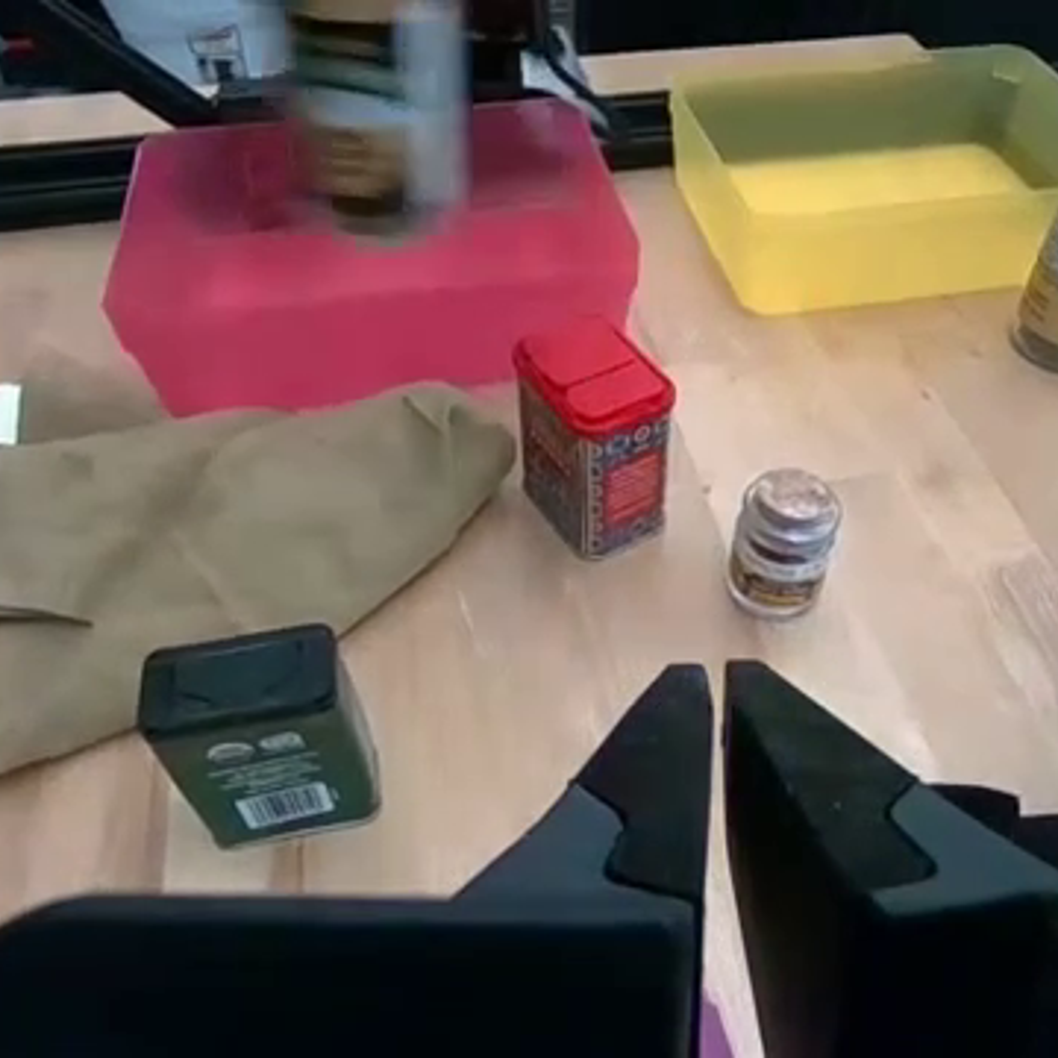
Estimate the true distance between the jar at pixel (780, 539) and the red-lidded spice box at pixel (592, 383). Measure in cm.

9.6 centimetres.

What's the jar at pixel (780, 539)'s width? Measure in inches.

1.5 inches.

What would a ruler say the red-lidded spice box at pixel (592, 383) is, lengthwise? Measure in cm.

10.1 centimetres.

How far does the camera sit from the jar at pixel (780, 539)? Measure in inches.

14.7 inches.

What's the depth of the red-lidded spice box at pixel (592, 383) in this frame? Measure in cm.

38.0 centimetres.

